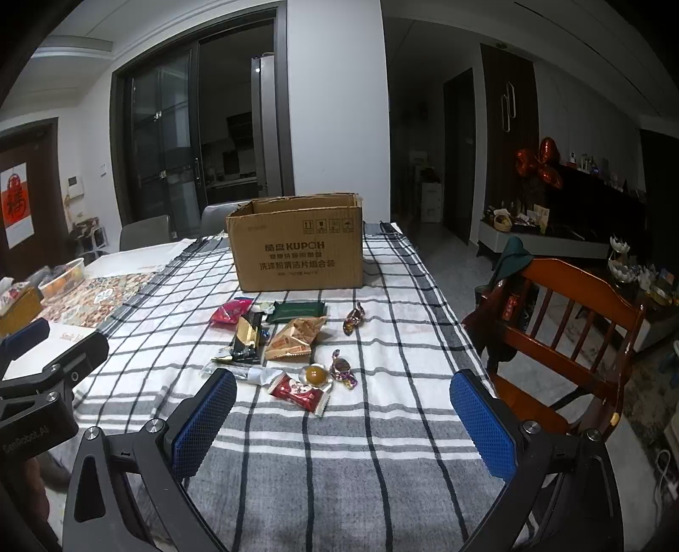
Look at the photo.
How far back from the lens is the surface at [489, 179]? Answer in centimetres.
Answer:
That's 208.8 centimetres.
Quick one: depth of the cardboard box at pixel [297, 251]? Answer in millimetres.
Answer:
435 millimetres.
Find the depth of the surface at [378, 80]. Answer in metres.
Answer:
That's 1.167 metres.
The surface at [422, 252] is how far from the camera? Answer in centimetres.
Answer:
Roughly 253.6 centimetres from the viewpoint.
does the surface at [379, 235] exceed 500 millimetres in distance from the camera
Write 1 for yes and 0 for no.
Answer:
1
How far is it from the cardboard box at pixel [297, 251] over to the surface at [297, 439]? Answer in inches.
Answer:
Roughly 11.9 inches in a straight line.
